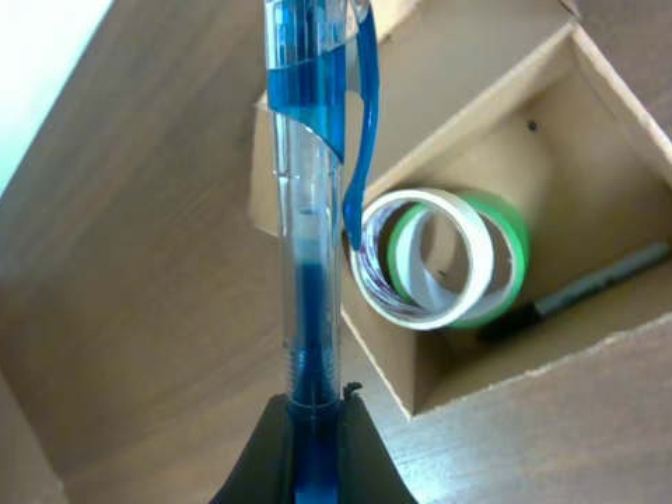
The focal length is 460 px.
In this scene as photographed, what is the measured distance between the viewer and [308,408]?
81mm

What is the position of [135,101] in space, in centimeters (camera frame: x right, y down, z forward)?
(-22.3, -16.7, 49.3)

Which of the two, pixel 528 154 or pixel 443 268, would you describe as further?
pixel 443 268

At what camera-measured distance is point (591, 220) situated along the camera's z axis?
30.7 centimetres

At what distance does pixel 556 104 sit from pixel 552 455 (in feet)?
0.853

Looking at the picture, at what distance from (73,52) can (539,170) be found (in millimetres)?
514

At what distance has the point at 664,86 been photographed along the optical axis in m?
0.275

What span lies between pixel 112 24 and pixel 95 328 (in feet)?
1.289

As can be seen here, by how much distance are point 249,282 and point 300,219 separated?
405 mm

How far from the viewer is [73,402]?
69.5 centimetres

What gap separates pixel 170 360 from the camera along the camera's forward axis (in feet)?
1.824

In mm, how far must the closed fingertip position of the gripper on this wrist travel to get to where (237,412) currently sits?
459

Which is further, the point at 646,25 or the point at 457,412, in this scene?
the point at 457,412

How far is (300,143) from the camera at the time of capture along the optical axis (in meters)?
0.067

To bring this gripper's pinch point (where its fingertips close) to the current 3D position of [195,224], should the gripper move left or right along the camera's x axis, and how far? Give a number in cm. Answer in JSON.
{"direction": "left", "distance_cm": 14.9}

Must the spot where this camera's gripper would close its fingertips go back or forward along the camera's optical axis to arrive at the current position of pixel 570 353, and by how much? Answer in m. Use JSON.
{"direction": "forward", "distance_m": 0.139}

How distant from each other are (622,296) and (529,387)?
0.112m

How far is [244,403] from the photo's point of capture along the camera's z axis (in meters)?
0.507

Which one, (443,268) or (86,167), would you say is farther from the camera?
(86,167)

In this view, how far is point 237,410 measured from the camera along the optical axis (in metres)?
0.515

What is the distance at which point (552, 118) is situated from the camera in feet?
1.004

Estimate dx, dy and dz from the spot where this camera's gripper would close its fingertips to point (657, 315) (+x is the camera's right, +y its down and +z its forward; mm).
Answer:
(153, -5, 120)

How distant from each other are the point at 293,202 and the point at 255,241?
1.275ft

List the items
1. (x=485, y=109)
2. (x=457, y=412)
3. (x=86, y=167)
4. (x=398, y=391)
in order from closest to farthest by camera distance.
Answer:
(x=485, y=109)
(x=398, y=391)
(x=457, y=412)
(x=86, y=167)

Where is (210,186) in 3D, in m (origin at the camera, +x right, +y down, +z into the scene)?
(-0.130, -0.067, 0.464)

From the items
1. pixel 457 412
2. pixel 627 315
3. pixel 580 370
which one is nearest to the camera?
pixel 627 315

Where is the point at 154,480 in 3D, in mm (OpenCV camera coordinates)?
(-257, 324, 629)
